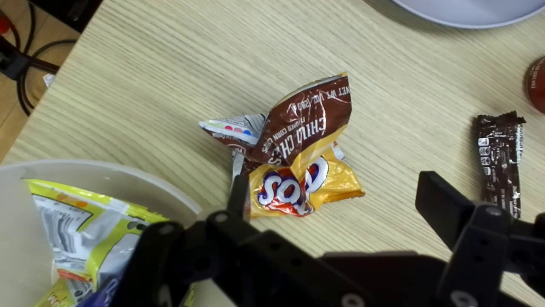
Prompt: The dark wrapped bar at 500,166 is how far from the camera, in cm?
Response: 26.3 cm.

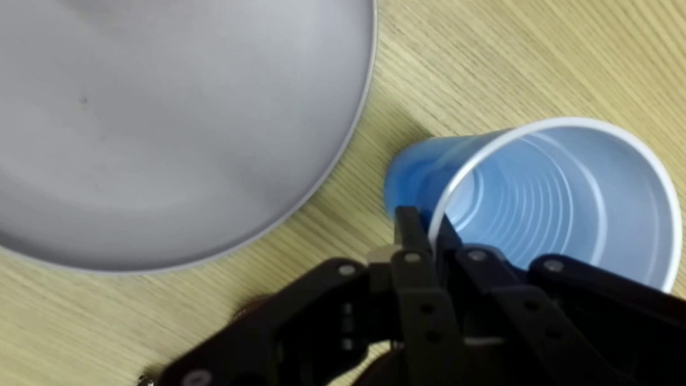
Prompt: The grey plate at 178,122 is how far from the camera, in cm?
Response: 25.1 cm.

